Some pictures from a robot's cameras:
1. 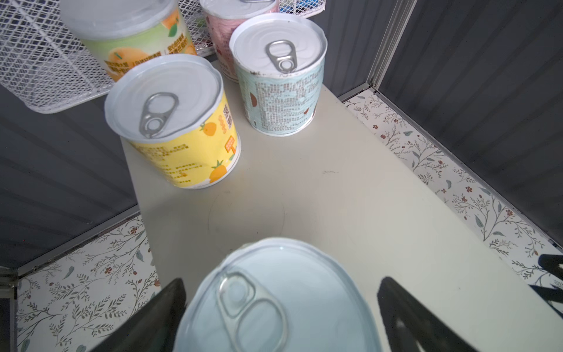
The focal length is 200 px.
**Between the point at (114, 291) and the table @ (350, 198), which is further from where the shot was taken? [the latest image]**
the point at (114, 291)

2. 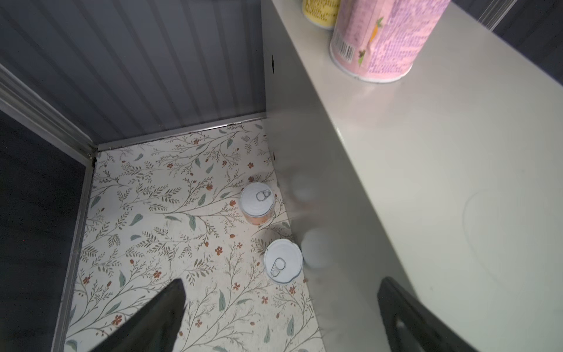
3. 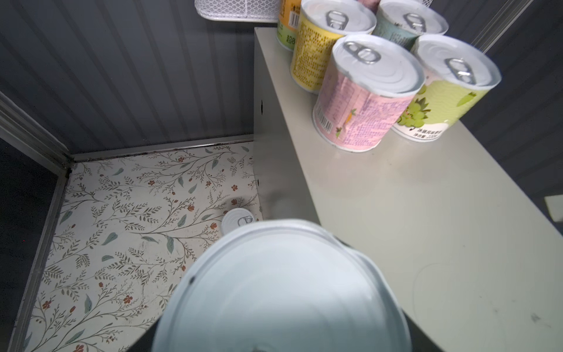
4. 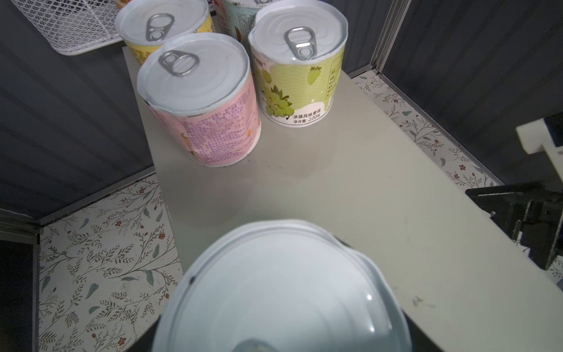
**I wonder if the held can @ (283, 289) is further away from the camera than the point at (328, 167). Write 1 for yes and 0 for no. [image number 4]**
0

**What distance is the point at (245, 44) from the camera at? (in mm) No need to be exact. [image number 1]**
155mm

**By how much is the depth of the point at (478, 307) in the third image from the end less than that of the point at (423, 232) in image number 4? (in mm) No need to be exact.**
48mm

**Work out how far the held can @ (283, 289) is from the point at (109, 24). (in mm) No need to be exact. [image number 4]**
347mm

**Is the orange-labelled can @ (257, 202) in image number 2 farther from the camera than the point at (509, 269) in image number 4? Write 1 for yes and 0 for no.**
1

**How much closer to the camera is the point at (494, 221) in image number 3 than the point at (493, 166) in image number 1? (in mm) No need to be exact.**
383mm

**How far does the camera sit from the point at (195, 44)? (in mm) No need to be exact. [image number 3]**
413mm

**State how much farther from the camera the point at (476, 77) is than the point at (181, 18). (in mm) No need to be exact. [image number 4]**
361mm

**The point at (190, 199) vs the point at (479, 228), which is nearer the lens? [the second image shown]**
the point at (479, 228)

